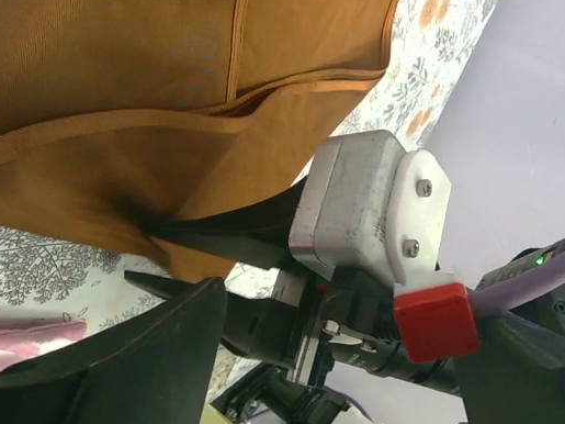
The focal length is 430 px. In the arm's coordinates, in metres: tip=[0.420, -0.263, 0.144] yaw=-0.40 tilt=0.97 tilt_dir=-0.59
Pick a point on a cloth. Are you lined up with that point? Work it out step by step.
Cloth: at (167, 93)
Going straight down, the gripper lands at: (103, 139)
Gap right in the picture ≈ 0.037 m
Gap up in the picture ≈ -0.002 m
Picture right, in the arm's axes = (cos(yaw), sin(yaw)) = (cos(-0.40), sin(-0.40)) = (0.921, -0.389)
Picture up, in the arm's axes = (-sin(yaw), cos(yaw)) = (0.389, 0.921)
Move = gap right × picture right + gap up × picture up = 0.037 × (0.921, -0.389) + (-0.002) × (0.389, 0.921) = (0.033, -0.016) m
Goal = tip + move = (0.420, -0.263) + (0.033, -0.016) = (0.453, -0.279) m
Distance to move = √(0.033² + (-0.016)²) = 0.037 m
Lined up (within 0.02 m)? 0.037 ≥ 0.02, so no
